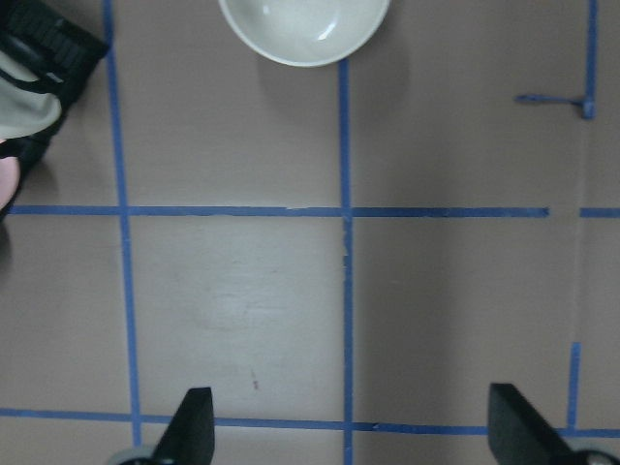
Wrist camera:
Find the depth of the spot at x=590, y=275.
0.46 meters.
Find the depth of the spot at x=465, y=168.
0.46 meters.
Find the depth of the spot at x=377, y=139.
0.46 meters.
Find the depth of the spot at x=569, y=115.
0.45 meters.
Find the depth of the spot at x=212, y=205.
0.47 meters.
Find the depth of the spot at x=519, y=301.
0.47 meters.
